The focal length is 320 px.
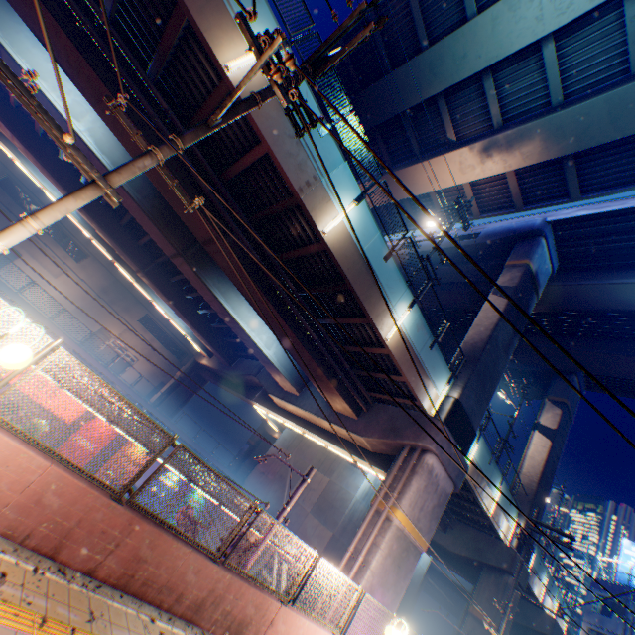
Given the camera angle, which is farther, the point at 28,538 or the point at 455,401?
the point at 455,401

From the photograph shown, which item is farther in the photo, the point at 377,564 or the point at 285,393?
the point at 285,393

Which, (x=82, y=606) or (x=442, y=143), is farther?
(x=442, y=143)

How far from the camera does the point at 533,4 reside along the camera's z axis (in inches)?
531

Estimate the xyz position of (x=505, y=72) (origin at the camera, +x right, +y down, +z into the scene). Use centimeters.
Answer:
(991, -1289, 1673)

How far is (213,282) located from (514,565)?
83.9 feet

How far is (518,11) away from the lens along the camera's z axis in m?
13.9

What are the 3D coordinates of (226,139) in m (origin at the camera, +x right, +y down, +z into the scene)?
(-3.00, -5.88, 10.48)

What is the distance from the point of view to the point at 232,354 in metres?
30.0

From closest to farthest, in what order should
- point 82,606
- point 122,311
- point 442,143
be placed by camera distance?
point 82,606, point 442,143, point 122,311

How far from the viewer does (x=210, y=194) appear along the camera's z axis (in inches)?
446

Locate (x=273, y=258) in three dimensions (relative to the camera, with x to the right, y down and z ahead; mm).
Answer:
(-1808, -2417, 13000)

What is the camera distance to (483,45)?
15297 millimetres

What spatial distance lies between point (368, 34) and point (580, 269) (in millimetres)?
24442

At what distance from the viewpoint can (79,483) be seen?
4895mm

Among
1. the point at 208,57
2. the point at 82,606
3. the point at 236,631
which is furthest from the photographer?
the point at 208,57

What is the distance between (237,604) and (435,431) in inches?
404

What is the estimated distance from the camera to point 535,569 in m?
25.1

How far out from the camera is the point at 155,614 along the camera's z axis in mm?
5496

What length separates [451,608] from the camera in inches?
2339

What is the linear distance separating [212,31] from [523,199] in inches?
802

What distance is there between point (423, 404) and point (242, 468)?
34.8 m

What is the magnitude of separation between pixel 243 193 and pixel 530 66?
633 inches
